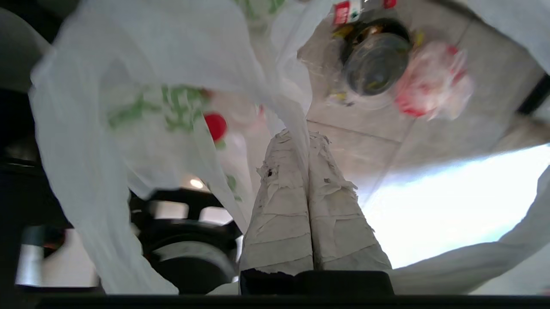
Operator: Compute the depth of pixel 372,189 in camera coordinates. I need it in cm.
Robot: 88.3
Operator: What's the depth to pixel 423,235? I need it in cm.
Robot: 104.5
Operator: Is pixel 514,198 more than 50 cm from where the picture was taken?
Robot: yes
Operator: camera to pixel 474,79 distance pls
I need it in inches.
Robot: 29.9
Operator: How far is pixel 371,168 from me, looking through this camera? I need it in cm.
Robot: 83.6
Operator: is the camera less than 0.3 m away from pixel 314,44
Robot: no
